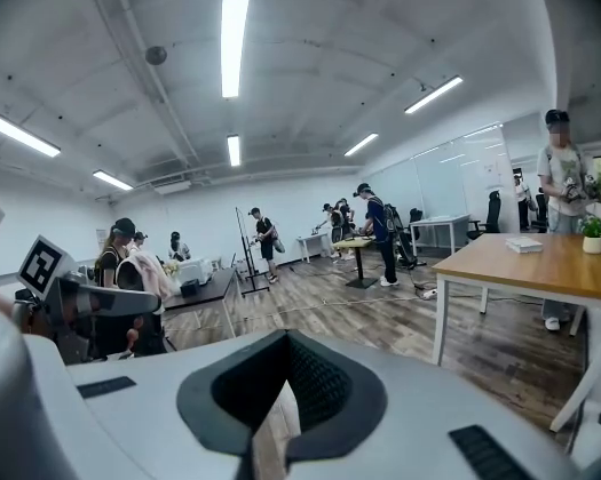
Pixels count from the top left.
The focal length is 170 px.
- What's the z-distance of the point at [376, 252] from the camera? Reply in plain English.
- In this image, the depth of the point at [376, 252] is roughly 468.3 cm.
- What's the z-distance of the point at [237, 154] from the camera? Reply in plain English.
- In this image, the depth of the point at [237, 154] is roughly 329.3 cm.
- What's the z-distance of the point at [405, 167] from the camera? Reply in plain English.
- In this image, the depth of the point at [405, 167] is roughly 416.8 cm.
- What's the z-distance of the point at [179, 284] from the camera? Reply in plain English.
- In this image, the depth of the point at [179, 284] is roughly 131.4 cm.
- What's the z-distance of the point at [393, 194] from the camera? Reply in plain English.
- In this image, the depth of the point at [393, 194] is roughly 478.8 cm.
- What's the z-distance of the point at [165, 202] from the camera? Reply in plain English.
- In this image, the depth of the point at [165, 202] is roughly 430.5 cm.
